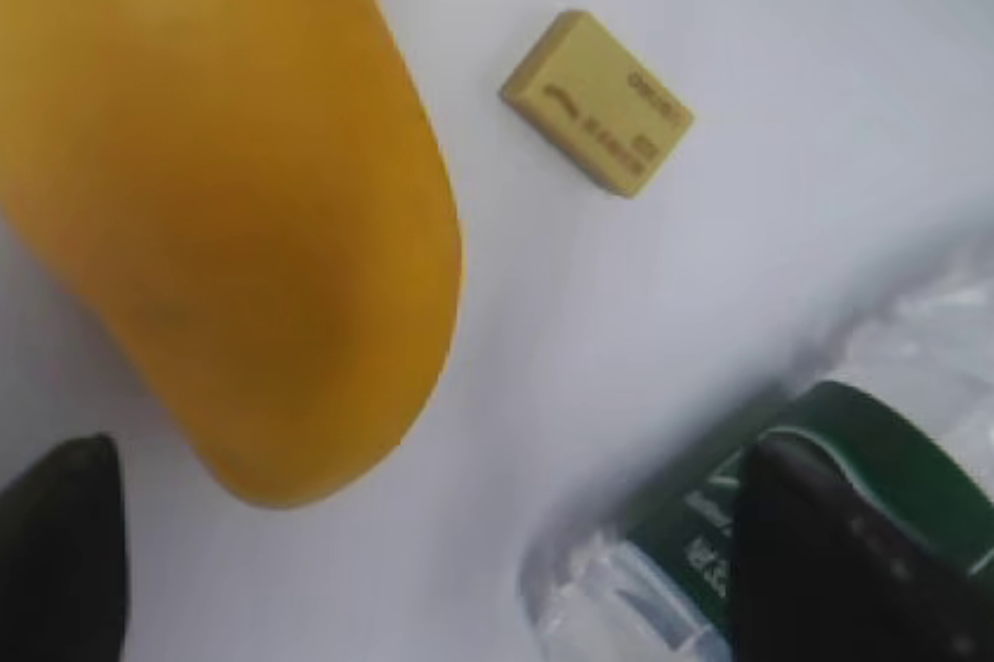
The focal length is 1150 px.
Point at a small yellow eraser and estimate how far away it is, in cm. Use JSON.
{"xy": [580, 90], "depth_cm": 21.7}
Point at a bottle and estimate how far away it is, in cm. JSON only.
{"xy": [983, 411], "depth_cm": 21.6}
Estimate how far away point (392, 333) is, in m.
0.174
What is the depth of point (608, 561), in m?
0.225
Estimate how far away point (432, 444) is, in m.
0.233
